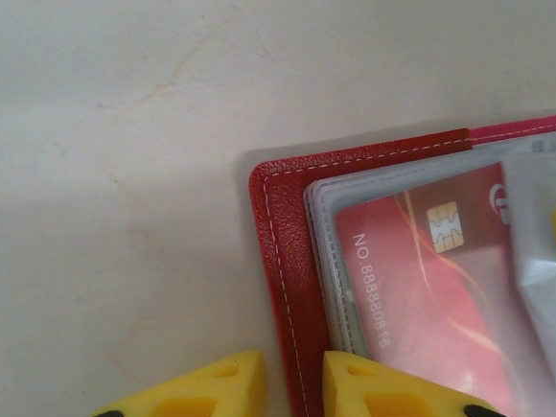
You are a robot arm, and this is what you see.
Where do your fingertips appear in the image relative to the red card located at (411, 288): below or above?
In the image, the fingertips are below the red card located at (411, 288).

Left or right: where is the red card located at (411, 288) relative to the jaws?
I'd say right.

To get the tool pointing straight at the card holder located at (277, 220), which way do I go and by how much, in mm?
Move the gripper 4mm to the left and 35mm up.

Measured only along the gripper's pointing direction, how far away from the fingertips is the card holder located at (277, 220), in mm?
I'd say 12mm.

